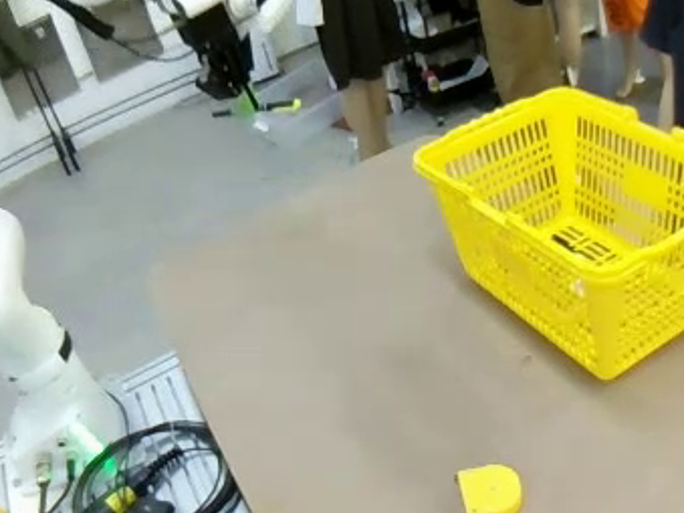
Prompt: Please tell me the depth of the surface at (103, 202) as seen from the camera. (Unit: inches)
Response: About 152.8 inches.

Prompt: which one closer to camera, the basket at (592, 227) or the tape measure at (489, 491)?
Response: The tape measure.

Prompt: Find the distance between the basket at (592, 227) and the tape measure at (489, 491). (Unit: inches)
Response: About 19.6 inches.

Prompt: I'd like to know which is nearer the camera: the surface at (172, 487) or the surface at (329, 497).
Response: The surface at (329, 497).

Prompt: Has the surface at (101, 170) got more than 200 inches of space between it and the camera?
Response: Nope.

Prompt: Work out which of the surface at (85, 91) and the surface at (321, 380) is closer to the camera.
Response: The surface at (321, 380).

